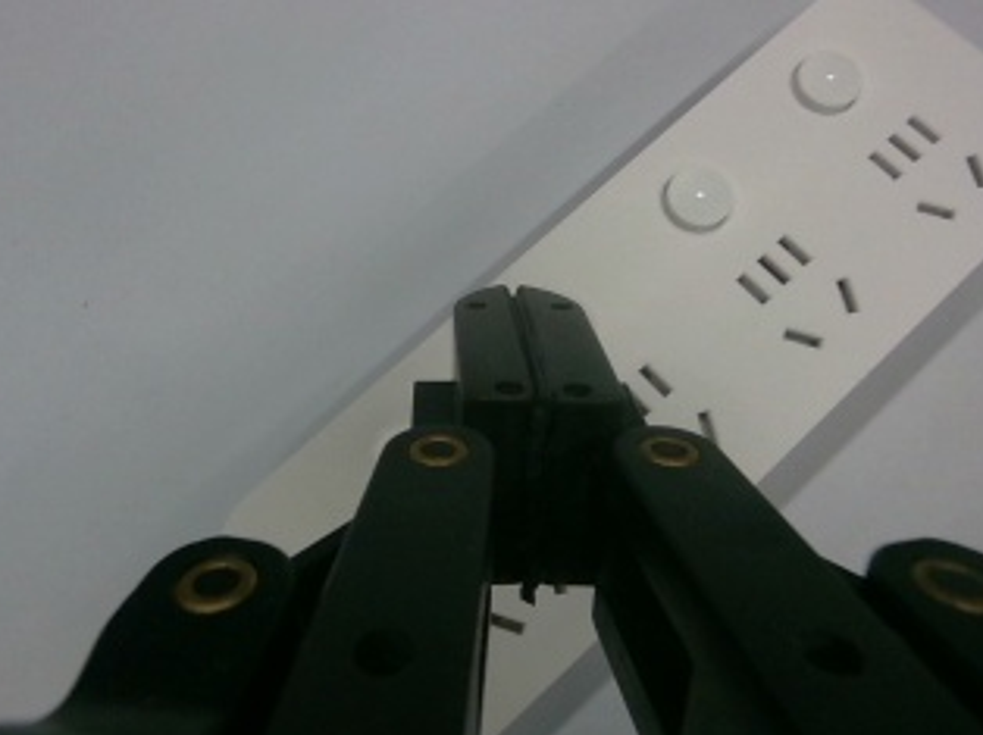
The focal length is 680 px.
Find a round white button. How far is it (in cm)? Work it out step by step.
Location: (831, 82)
Endpoints: (805, 58), (849, 102)
Apparent span = √((849 - 805)² + (102 - 58)²) = 62 px
Real span ≈ 1.4 cm
Depth = focal length · real span / apparent span = 680 · 1.4 / 62 = 15.4 cm
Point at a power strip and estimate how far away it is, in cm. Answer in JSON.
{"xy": [756, 258], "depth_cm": 14.4}
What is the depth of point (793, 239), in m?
0.14
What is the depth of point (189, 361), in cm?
17.9
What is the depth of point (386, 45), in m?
0.20
